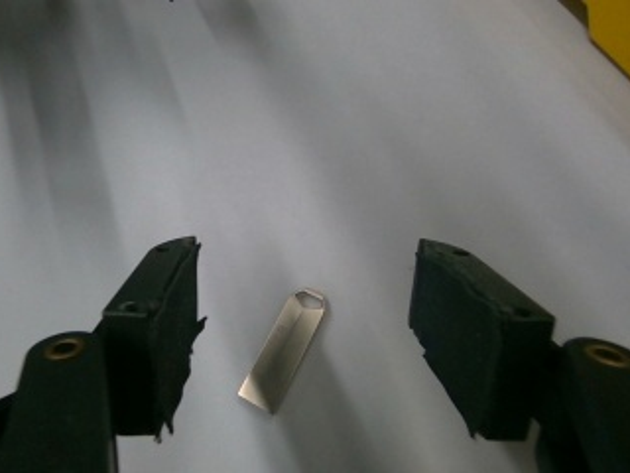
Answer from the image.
the small silver metal USB stick size along longest axis (cm):
3.9
distance from camera to the small silver metal USB stick (cm):
13.0
the small silver metal USB stick width estimate (cm):
1.2
